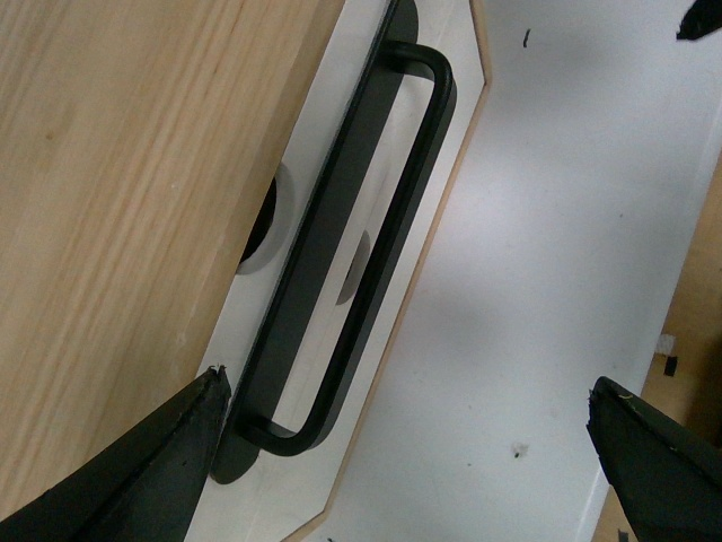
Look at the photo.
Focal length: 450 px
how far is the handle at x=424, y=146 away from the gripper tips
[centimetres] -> About 10.8cm
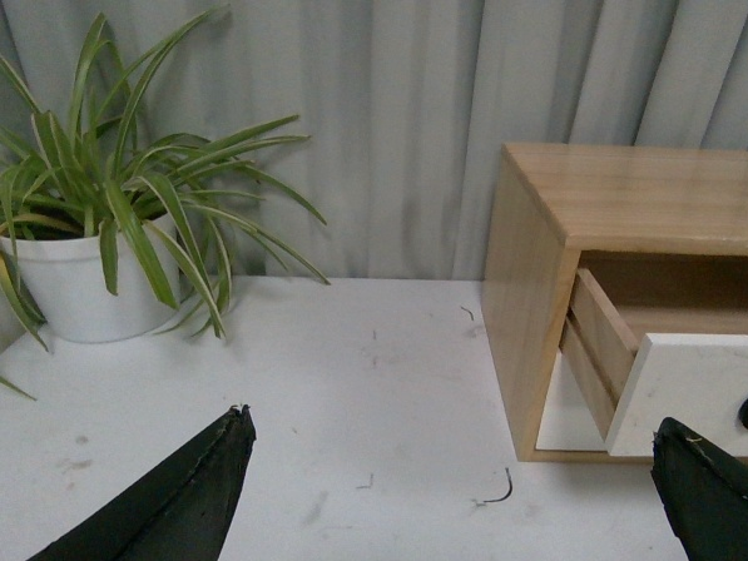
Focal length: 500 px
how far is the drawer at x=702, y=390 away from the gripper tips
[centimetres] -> About 21.2cm
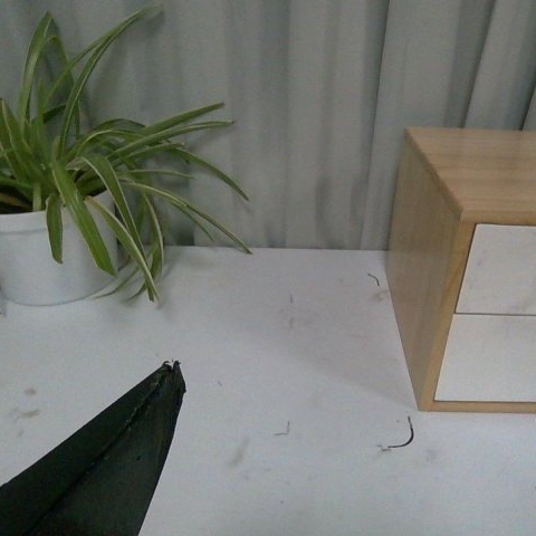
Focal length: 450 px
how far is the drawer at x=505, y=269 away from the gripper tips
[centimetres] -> About 27.8cm
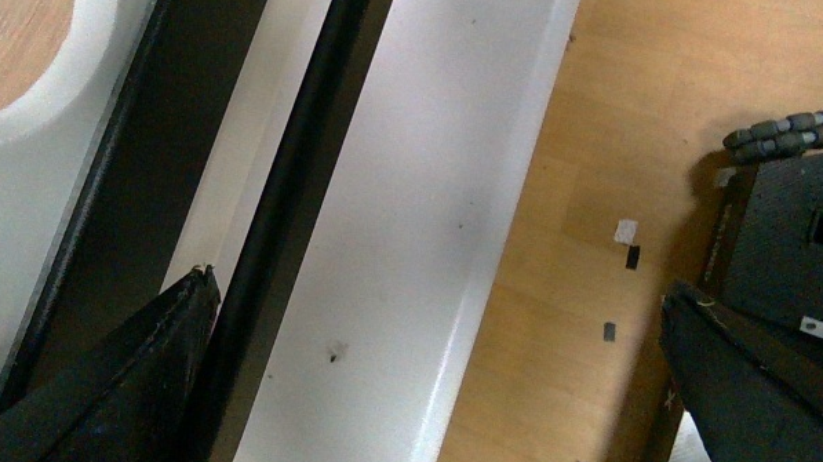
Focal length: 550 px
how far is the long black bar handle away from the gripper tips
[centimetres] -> About 3.5cm
